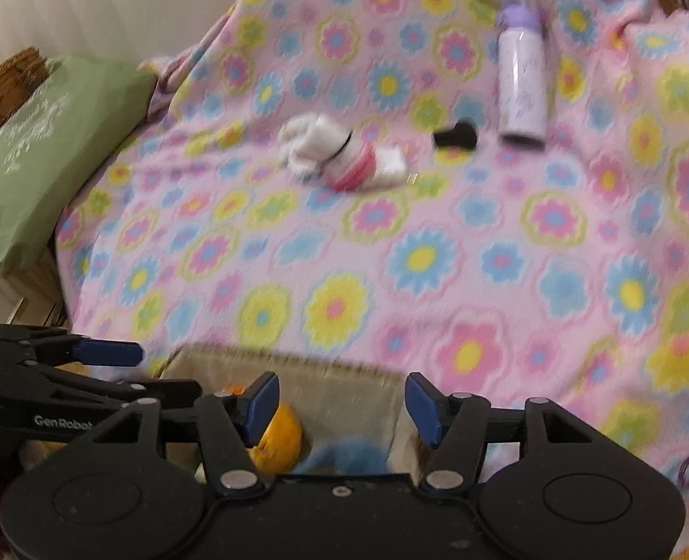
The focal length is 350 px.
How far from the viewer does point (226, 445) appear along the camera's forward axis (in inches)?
2.60

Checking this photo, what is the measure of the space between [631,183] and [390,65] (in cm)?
33.3

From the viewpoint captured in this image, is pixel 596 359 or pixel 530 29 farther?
pixel 530 29

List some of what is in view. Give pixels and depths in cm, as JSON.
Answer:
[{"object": "flowered blanket", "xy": [429, 266], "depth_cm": 28.9}, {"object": "white plush toy", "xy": [335, 155], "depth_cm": 35.0}, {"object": "tan fabric bin", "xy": [335, 388], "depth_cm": 26.1}, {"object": "orange plush", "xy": [281, 440], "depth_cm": 25.5}]

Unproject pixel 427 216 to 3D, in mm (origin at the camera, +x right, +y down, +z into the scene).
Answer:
(81, -62, 332)

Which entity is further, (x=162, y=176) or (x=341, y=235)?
(x=162, y=176)

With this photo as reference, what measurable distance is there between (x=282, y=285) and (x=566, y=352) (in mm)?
239

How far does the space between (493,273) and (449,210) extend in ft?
0.296

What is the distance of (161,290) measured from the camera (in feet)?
1.177

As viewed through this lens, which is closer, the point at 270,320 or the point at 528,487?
the point at 528,487

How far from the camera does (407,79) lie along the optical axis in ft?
1.351

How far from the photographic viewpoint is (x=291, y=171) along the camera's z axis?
454mm

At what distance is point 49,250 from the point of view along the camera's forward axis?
0.438m

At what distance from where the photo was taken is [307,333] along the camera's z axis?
28.1 centimetres

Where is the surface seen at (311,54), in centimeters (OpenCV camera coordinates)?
(-4.7, -32.7, 43.2)

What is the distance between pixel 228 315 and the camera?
308mm

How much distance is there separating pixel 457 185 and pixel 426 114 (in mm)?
140

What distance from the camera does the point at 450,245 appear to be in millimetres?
300
